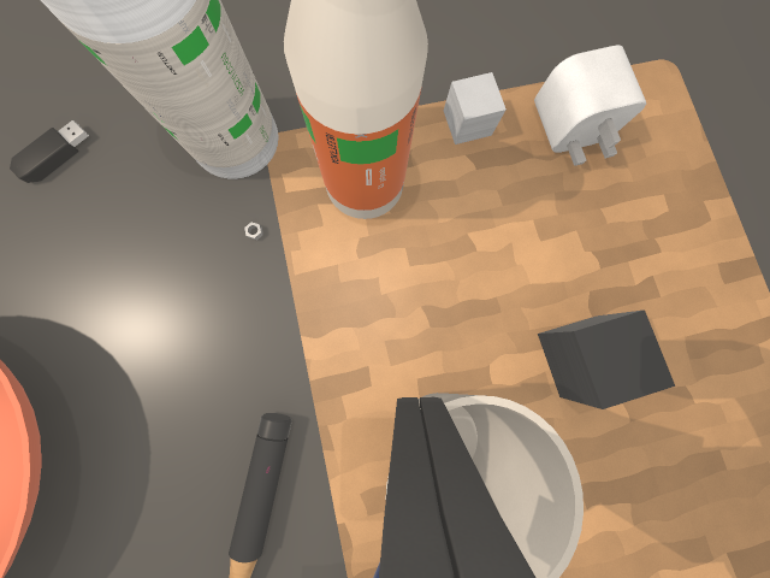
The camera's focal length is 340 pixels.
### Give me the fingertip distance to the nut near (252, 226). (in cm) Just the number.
16.6

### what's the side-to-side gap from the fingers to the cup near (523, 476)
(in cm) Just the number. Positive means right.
5.1

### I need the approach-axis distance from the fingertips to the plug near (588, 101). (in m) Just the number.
0.116

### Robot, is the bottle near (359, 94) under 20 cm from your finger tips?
yes

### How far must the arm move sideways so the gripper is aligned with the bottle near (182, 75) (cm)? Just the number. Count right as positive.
-9.8

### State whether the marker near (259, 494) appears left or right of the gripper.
left

